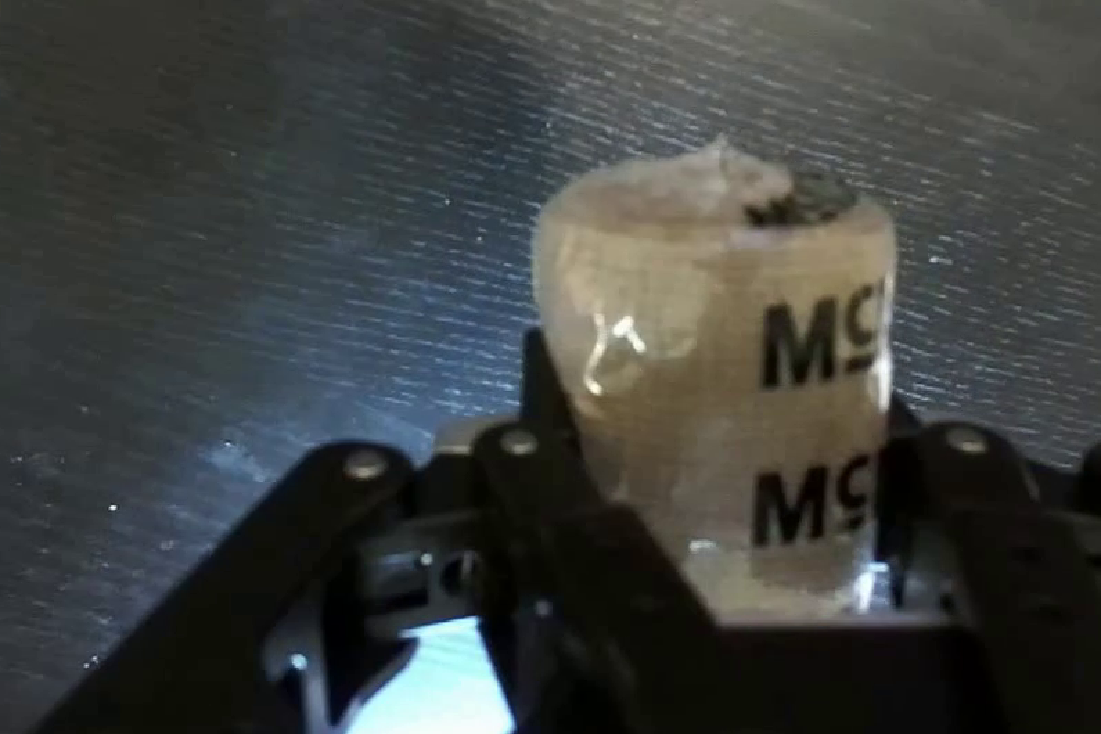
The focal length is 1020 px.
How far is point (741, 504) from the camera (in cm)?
13.6
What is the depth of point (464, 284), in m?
0.29
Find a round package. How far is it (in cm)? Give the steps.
Location: (698, 313)
Endpoints: (555, 371), (892, 384)
Apparent span = √((892 - 555)² + (384 - 371)²) = 337 px
True span ≈ 4.6 cm
Distance from the camera = focal length · true span / apparent span = 1020 · 4.6 / 337 = 13.9 cm
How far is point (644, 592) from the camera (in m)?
0.09
